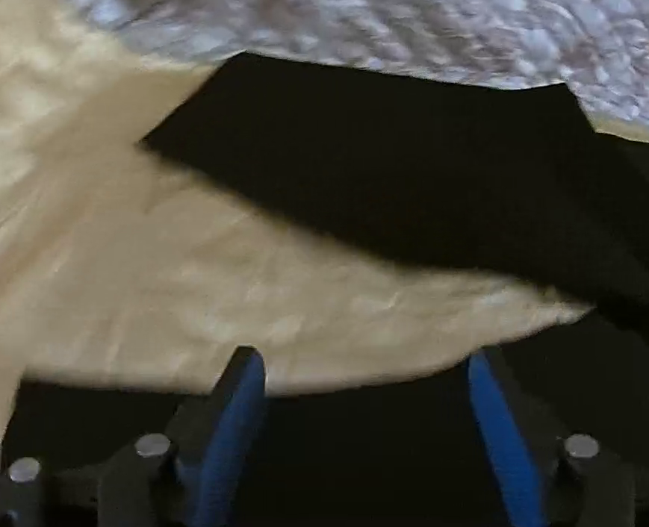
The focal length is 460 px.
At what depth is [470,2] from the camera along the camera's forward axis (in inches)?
14.94

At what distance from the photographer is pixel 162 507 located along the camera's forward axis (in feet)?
0.227

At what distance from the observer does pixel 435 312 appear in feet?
0.751

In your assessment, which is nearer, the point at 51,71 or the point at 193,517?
the point at 193,517

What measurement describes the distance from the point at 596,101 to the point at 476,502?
46.9 centimetres

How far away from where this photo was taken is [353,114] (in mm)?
304

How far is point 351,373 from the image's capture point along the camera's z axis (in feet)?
0.681

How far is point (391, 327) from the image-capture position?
22.4cm

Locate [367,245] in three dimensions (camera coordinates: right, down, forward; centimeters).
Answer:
(2.3, -1.0, 25.2)

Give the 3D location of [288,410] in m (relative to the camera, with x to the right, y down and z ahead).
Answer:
(-0.016, 0.062, 0.187)

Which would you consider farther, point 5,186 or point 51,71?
point 51,71

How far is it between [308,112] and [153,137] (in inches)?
4.18

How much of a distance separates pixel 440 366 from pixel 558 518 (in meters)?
0.148

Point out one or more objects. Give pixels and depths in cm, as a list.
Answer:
- cream satin sheet [72,245]: 22.5 cm

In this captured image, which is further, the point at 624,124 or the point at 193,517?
the point at 624,124

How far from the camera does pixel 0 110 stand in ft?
0.746

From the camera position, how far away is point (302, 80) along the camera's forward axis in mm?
331

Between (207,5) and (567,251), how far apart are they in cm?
39.6
